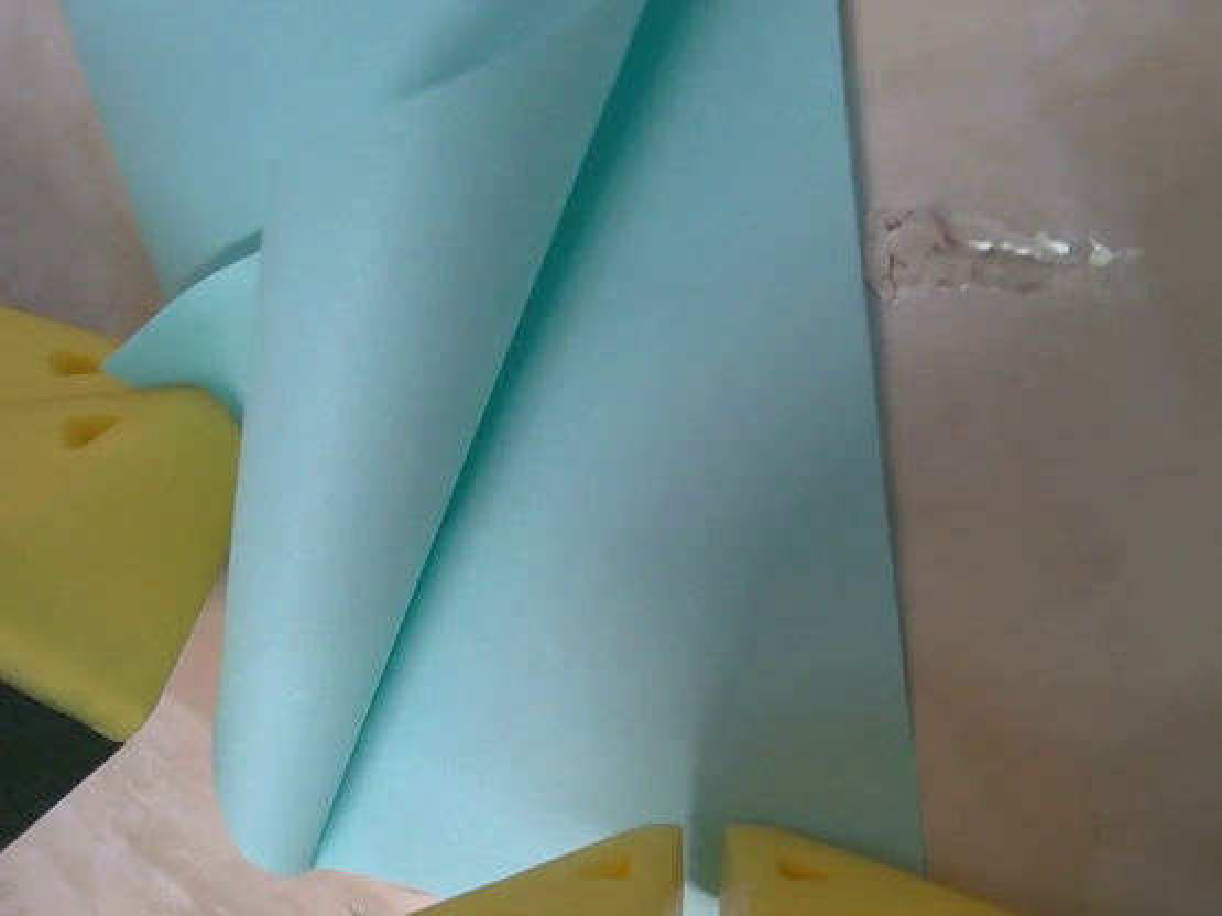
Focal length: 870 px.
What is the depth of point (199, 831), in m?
0.163
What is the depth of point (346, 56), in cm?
8.3
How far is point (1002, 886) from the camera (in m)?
0.076
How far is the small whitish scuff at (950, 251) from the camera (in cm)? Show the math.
True span: about 1.6 cm
Edges: (869, 257), (1097, 241)
Apparent span = sqrt((1097 - 869)^2 + (257 - 241)^2) = 229 px
Distance = focal length * true span / apparent span = 870 * 1.6 / 229 = 6.1 cm
